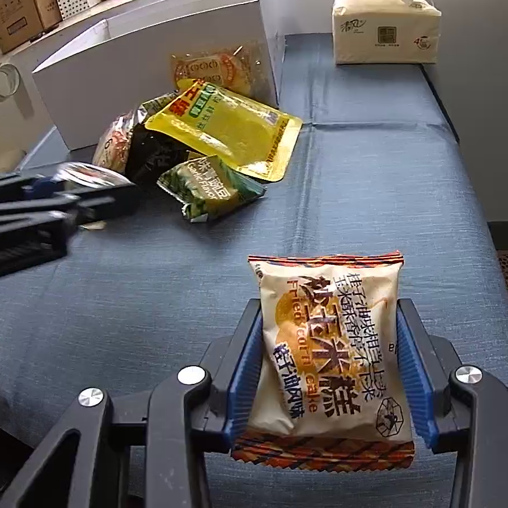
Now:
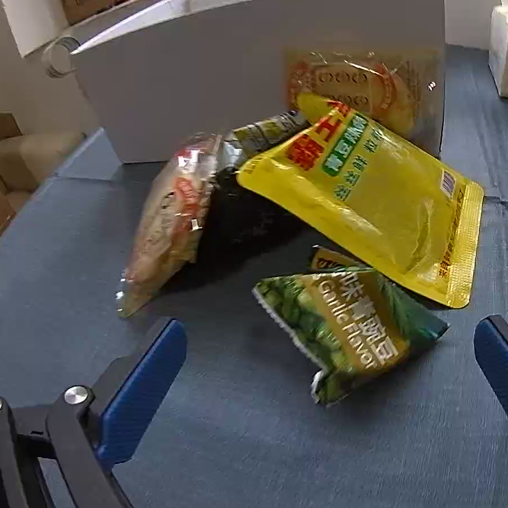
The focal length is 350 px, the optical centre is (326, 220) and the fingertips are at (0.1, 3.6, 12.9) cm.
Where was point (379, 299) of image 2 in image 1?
[218, 169]
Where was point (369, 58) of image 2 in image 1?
[220, 51]
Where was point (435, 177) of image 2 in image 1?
[261, 114]
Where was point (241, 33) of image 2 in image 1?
[142, 49]
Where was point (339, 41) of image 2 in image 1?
[200, 44]
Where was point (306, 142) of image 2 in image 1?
[180, 102]
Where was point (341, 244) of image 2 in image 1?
[201, 151]
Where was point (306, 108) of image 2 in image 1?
[182, 86]
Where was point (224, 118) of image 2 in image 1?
[139, 103]
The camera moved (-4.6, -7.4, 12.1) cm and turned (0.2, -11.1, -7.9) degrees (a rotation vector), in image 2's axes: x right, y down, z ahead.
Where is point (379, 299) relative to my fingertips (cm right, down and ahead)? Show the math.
Same point in image 1: (218, 169)
Lens distortion: small
With the camera's turn undone = (218, 169) rotated by (-0.2, 11.1, 7.9) degrees = (296, 163)
Disparity in y = 163 - 299 = -136 px
Pixels from centre = 163 - 220 = -57 px
Depth = (focal length * move down - pixels from centre * move ahead) / disparity = (350 * (-7.4) - (-57) * 12.1) / (-136) = (-2590 - (-689.7)) / (-136) = -1900.3 / (-136) = 14.0 cm
Right of the camera ≈ 2.2 cm
Down from the camera ≈ 3.3 cm
From the fingertips = (right, down, depth) - fingertips = (2.2, 3.3, 14.0) - (0.1, 3.6, 12.9) = (2.1, -0.3, 1.1) cm
Between the fingers? maybe
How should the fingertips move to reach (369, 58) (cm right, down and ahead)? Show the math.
Same point in image 1: (220, 51)
Lens distortion: too large to triangulate
Depth by eye ≈ 18.6 cm
Right of the camera ≈ 2.5 cm
Down from the camera ≈ -9.4 cm
From the fingertips = (right, down, depth) - fingertips = (2.5, -9.4, 18.6) - (0.1, 3.6, 12.9) = (2.4, -13.0, 5.7) cm
Between the fingers? no
